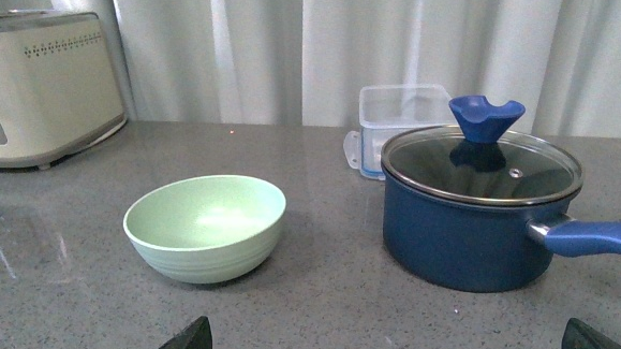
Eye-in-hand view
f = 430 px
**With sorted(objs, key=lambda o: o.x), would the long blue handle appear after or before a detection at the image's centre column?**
after

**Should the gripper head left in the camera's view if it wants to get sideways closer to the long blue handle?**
no

